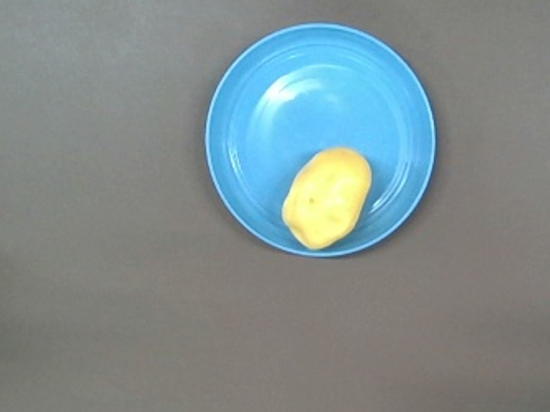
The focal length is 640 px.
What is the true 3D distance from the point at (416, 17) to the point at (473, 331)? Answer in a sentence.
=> Measured in 3D, the distance from the point at (416, 17) to the point at (473, 331) is 11.5 inches.
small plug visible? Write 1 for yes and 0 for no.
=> 0
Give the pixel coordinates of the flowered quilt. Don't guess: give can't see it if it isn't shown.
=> can't see it
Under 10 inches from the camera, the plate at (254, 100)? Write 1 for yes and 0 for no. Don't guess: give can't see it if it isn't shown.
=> 0
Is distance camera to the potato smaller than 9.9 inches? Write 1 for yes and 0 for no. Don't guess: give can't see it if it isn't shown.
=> 0
